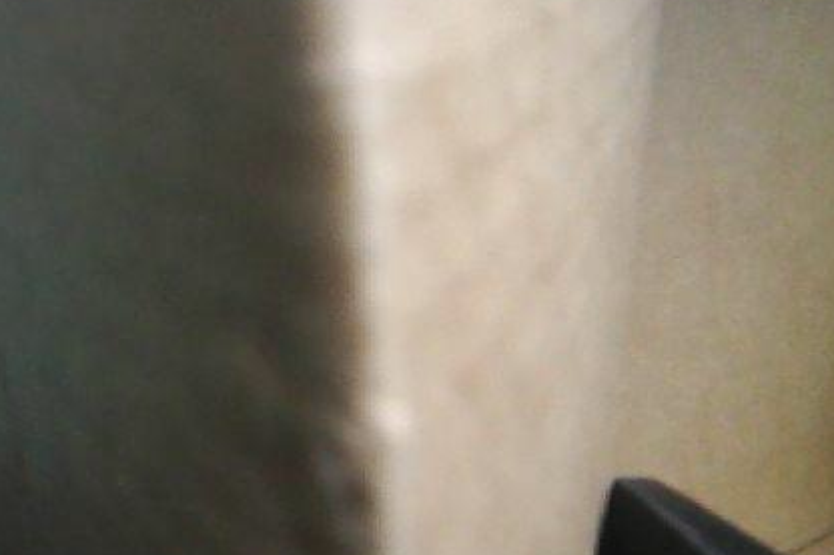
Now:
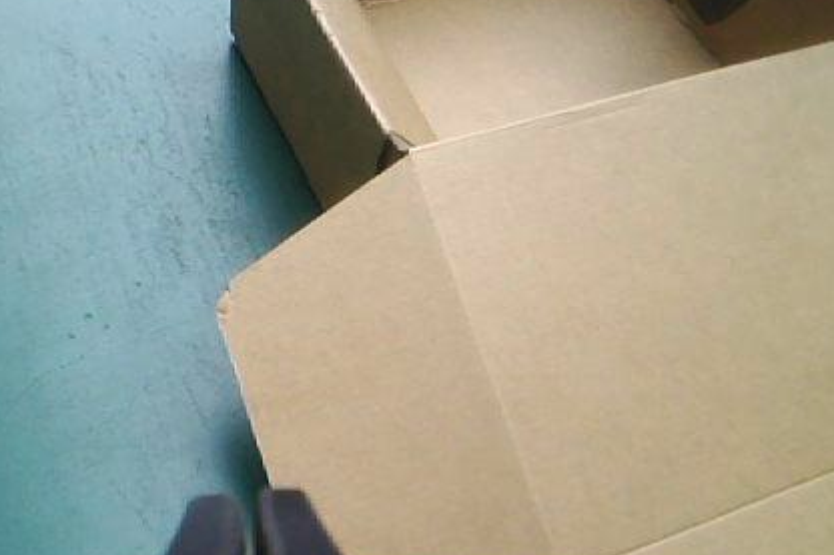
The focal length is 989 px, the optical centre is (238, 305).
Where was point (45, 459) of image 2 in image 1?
out of view
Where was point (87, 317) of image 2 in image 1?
out of view
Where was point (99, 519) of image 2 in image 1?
out of view
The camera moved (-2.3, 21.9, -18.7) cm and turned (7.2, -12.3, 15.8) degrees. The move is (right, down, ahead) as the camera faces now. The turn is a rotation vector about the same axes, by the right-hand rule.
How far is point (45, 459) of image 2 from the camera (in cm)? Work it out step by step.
Match in image 1: out of view, so can't triangulate
Depth by eye ≈ 43.9 cm
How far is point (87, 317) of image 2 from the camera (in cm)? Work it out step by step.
Match in image 1: out of view, so can't triangulate
Depth by eye ≈ 47.9 cm
